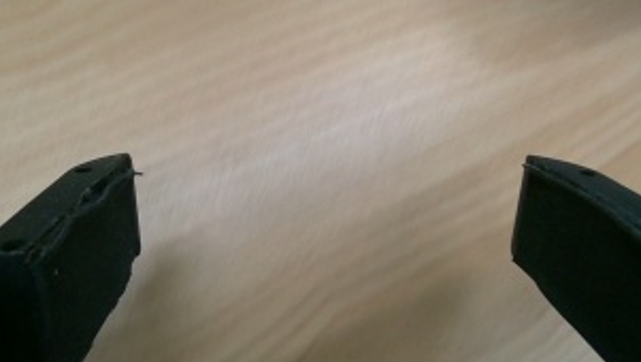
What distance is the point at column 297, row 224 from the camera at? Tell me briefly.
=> It's roughly 11.7 centimeters from the lens.
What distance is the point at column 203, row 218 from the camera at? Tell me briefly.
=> It's roughly 11.4 centimeters from the lens.
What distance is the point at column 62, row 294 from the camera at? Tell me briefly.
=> It's roughly 6.3 centimeters from the lens.
